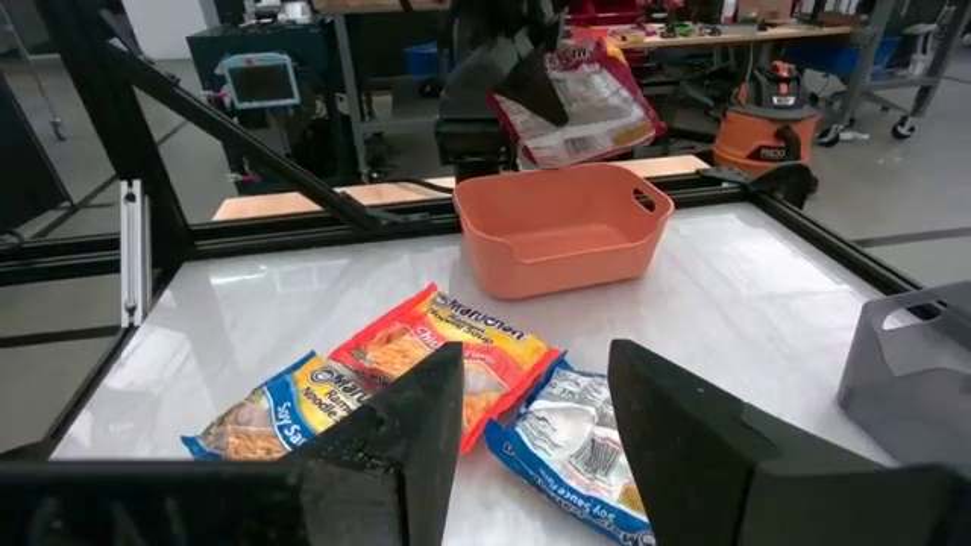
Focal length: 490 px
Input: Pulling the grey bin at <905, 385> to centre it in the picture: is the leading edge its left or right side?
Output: left
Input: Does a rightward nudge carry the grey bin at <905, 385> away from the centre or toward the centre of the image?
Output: away from the centre
